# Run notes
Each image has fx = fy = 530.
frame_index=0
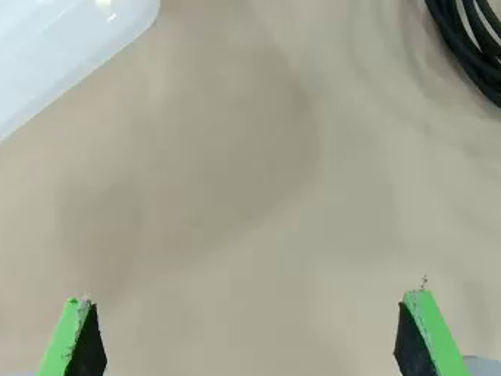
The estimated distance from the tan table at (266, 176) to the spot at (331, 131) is 4 cm.
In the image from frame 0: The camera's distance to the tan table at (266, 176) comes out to 24 cm.
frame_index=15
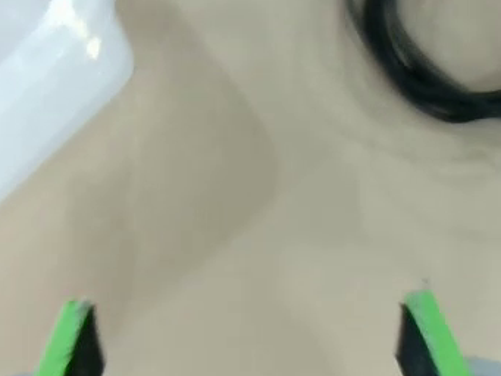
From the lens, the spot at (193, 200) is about 29 cm away.
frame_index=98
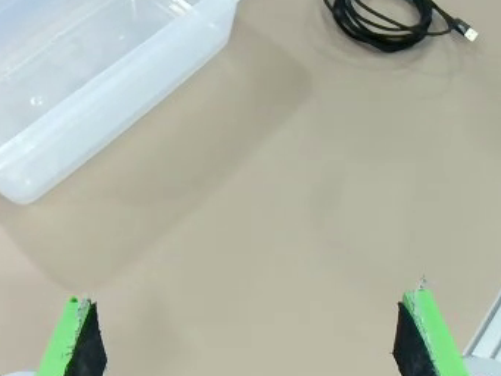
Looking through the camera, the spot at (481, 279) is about 47 cm away.
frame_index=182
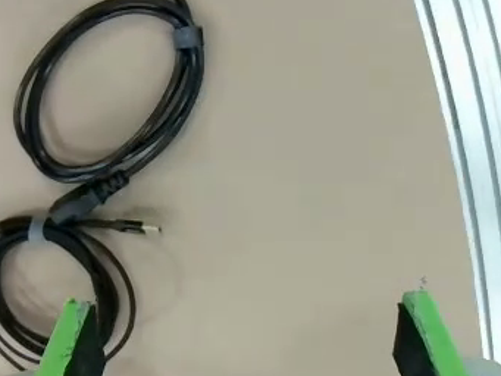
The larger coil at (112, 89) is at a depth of 36 cm.
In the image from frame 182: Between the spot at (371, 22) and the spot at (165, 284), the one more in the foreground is the spot at (371, 22).
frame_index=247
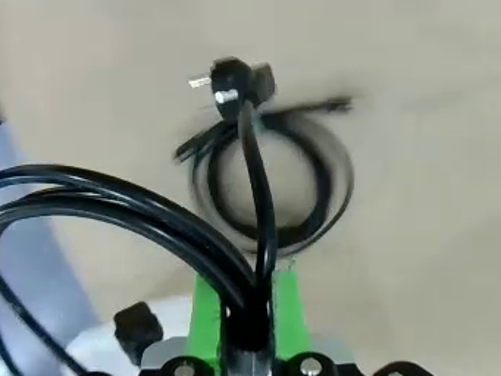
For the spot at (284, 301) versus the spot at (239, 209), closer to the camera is the spot at (284, 301).
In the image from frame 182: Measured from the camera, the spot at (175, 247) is 40 cm away.
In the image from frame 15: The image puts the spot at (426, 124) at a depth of 28 cm.
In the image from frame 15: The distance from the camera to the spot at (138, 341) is 29 cm.
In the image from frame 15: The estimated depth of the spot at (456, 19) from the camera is 28 cm.
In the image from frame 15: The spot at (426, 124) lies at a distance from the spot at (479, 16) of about 7 cm.
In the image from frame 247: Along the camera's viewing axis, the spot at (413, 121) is 43 cm out.
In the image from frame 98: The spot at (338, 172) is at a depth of 51 cm.
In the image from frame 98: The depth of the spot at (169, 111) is 53 cm.
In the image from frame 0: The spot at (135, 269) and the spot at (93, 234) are 3 cm apart.
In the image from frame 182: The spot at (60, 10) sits 35 cm from the camera.
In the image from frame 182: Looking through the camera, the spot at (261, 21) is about 34 cm away.
